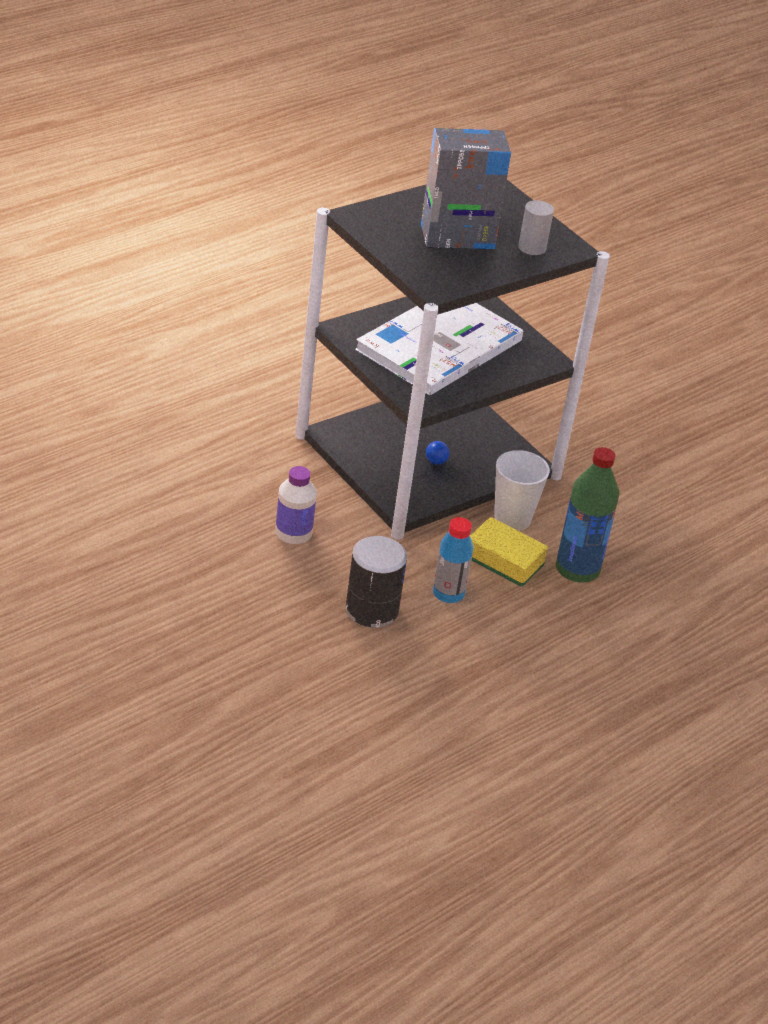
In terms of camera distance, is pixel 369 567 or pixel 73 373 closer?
pixel 369 567

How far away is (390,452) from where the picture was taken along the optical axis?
2.826 meters

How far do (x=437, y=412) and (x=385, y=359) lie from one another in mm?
124

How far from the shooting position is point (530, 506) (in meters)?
2.710

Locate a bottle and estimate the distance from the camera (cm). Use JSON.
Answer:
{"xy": [589, 520], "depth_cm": 259.5}

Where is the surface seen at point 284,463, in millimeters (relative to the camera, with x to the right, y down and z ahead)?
(-150, -73, 2804)

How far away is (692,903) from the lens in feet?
7.372

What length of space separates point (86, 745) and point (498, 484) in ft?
2.400

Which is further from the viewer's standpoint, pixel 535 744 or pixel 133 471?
pixel 133 471

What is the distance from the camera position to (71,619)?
98.52 inches

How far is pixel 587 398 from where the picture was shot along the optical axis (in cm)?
301.5

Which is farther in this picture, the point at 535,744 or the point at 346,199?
the point at 346,199

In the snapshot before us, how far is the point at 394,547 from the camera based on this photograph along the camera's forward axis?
2517 millimetres

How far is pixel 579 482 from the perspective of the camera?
2.588 meters

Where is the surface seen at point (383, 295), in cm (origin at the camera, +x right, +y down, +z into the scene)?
(-0.1, -37.0, 317.9)

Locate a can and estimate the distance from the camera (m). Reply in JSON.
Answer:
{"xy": [376, 581], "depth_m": 2.492}

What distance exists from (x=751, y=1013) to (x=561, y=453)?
0.959 metres

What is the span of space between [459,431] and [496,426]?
0.205ft

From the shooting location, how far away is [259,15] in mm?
3940
